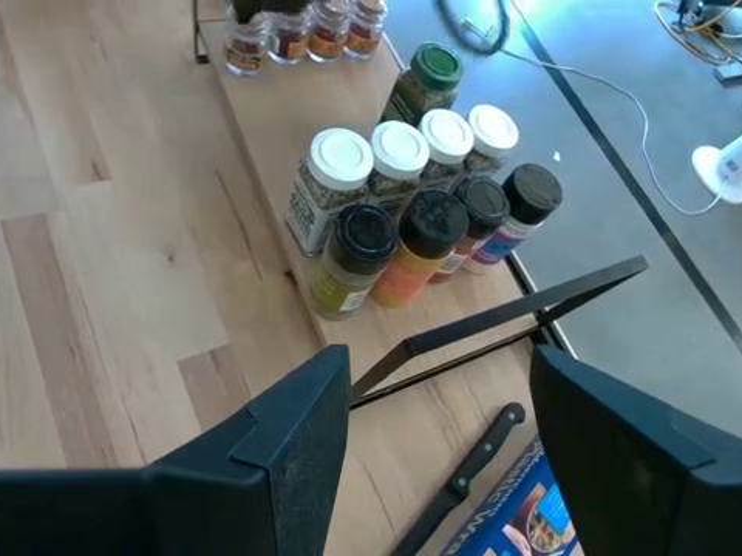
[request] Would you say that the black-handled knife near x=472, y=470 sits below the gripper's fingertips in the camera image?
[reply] yes
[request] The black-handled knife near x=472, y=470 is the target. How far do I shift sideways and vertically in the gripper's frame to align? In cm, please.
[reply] 5.4 cm to the right, then 24.5 cm down
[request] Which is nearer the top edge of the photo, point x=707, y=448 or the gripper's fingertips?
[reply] the gripper's fingertips
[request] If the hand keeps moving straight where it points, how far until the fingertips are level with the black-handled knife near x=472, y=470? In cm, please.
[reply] 24.5 cm
